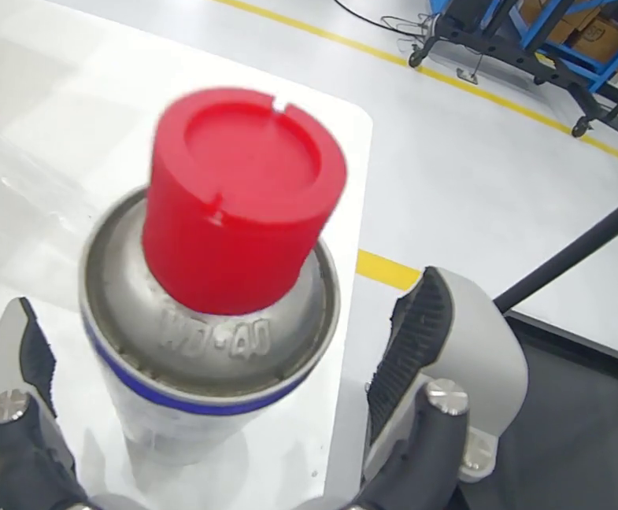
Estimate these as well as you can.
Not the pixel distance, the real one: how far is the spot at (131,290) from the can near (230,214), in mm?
It's about 34 millimeters.
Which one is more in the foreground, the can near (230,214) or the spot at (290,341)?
Going with the can near (230,214).
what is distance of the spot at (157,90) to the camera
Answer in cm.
Looks like 35.5 centimeters.
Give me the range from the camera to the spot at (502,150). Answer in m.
1.871 meters.
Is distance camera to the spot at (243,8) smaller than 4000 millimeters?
yes
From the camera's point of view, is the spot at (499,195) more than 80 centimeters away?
yes
